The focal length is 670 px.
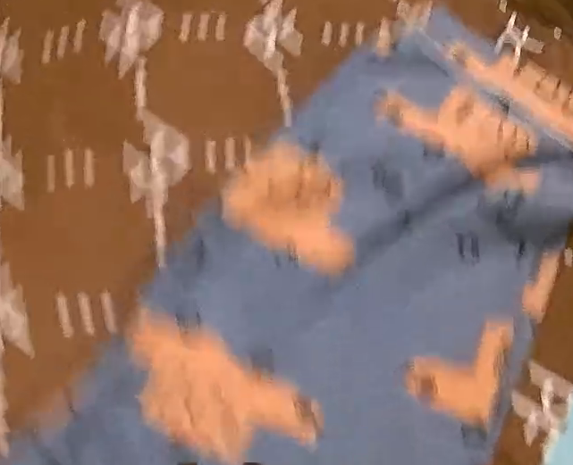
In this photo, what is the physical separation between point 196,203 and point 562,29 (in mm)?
267

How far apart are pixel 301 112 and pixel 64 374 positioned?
176 mm

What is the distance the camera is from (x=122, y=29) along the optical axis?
1.102 ft

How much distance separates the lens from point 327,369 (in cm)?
29.1

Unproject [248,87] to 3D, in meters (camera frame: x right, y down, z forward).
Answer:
(-0.019, -0.076, 0.339)

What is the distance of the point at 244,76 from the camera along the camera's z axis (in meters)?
0.34

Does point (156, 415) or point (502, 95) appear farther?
point (502, 95)

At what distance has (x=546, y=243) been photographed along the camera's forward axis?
0.33 m

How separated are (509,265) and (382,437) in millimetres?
109

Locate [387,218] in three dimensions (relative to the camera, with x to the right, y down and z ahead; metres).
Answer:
(0.050, -0.007, 0.326)

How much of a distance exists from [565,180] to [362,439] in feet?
0.58

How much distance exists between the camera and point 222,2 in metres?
0.35

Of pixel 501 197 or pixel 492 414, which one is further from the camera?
pixel 501 197

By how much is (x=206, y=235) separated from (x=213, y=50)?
103mm

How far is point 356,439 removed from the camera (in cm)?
27.7

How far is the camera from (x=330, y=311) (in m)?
0.30

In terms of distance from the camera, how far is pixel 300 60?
353 mm

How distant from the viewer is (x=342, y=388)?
11.34 inches

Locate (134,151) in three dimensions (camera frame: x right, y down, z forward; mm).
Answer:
(-73, -40, 316)

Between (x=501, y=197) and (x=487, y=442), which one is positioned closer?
(x=487, y=442)

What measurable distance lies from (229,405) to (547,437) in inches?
5.66
